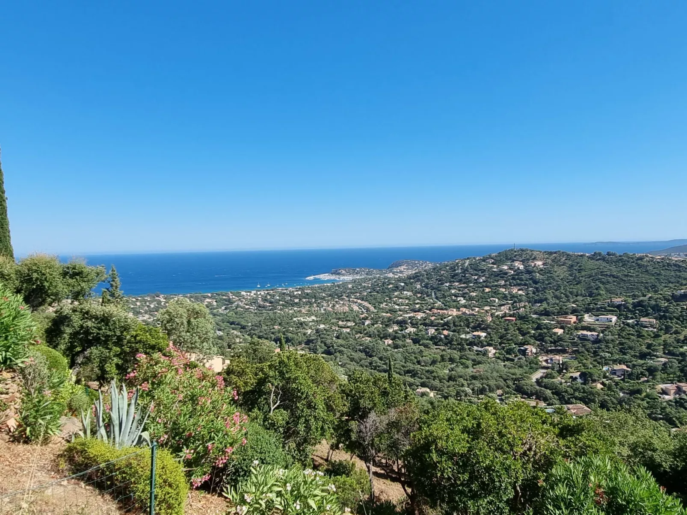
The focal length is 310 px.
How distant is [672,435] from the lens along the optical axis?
1160cm

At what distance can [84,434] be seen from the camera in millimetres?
4559

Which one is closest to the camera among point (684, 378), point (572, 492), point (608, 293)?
point (572, 492)

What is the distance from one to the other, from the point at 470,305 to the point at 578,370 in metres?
32.8

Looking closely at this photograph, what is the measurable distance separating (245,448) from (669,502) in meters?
6.06

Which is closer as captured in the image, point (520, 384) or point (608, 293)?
point (520, 384)

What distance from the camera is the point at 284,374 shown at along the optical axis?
8.79 m

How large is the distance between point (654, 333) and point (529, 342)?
1256 cm

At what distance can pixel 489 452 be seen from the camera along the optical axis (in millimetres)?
5824

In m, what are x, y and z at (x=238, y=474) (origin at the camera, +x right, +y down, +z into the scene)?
(-1.79, 3.71, 5.36)

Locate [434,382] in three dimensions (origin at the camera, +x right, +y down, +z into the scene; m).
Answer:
(8.75, 12.06, 30.17)

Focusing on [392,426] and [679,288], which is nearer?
[392,426]

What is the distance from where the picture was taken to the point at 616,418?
13.1 metres

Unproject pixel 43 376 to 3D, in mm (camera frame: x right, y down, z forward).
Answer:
(-4982, 1974, 5207)

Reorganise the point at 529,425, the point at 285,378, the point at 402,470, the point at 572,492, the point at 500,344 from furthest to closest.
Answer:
1. the point at 500,344
2. the point at 402,470
3. the point at 285,378
4. the point at 529,425
5. the point at 572,492

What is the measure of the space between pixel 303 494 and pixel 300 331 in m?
47.6

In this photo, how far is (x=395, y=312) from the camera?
65750 mm

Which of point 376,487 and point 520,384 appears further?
point 520,384

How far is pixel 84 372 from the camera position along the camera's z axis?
32.9 ft

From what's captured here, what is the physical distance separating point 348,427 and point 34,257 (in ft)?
41.6

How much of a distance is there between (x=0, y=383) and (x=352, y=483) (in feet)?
24.1

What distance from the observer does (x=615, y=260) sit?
63.3 meters

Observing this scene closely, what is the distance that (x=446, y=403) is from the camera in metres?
9.58
